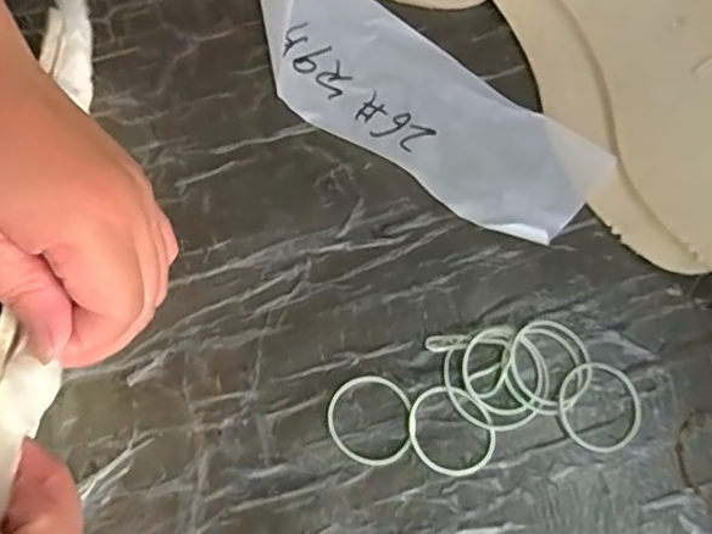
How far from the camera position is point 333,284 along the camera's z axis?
1.152 ft

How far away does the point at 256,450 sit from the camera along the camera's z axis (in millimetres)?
321

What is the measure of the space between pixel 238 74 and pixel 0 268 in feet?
0.67

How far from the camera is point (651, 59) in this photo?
1.207 ft

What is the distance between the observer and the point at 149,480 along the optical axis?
0.31 m

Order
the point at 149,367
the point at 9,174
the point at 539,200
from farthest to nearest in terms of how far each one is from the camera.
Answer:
the point at 539,200, the point at 149,367, the point at 9,174

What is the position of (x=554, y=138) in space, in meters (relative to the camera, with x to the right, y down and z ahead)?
(0.107, -0.070, 0.374)

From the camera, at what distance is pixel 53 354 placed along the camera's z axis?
0.781 feet

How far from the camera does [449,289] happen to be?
0.35m

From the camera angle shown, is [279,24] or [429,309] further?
[279,24]

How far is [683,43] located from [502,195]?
0.12 meters

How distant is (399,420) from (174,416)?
107mm

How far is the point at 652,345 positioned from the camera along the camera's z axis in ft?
1.14

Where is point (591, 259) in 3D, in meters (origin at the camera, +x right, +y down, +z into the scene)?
(0.123, -0.004, 0.362)

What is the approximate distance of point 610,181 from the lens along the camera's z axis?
363mm

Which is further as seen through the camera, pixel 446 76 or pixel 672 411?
pixel 446 76

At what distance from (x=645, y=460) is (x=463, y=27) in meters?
0.26

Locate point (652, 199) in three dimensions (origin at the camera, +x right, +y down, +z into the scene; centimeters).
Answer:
(15.2, -3.5, 35.5)

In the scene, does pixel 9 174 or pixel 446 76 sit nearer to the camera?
pixel 9 174

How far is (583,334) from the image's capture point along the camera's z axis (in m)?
0.35

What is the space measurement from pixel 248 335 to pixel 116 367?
0.212 feet

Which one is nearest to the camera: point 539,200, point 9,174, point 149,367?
point 9,174
